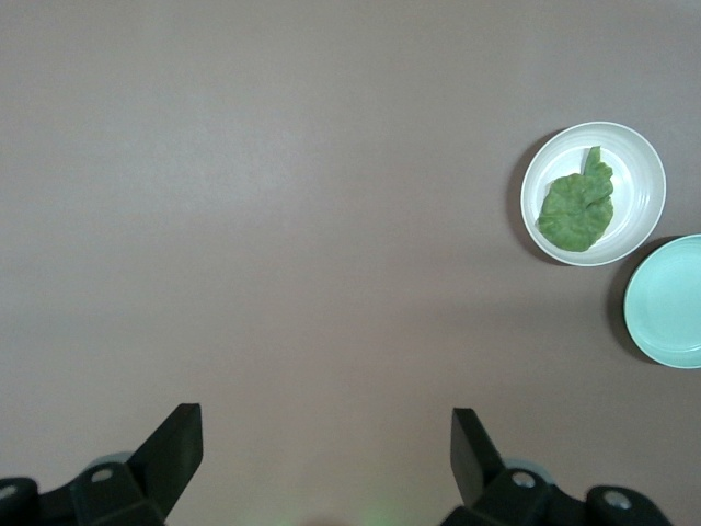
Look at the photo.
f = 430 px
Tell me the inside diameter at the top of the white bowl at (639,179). ~0.183 m
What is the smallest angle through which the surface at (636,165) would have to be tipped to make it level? ~17 deg
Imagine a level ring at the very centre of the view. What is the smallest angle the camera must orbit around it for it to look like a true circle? ~9 deg
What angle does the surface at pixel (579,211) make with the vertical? ~84 deg
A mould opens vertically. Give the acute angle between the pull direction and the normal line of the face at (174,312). ~0 deg
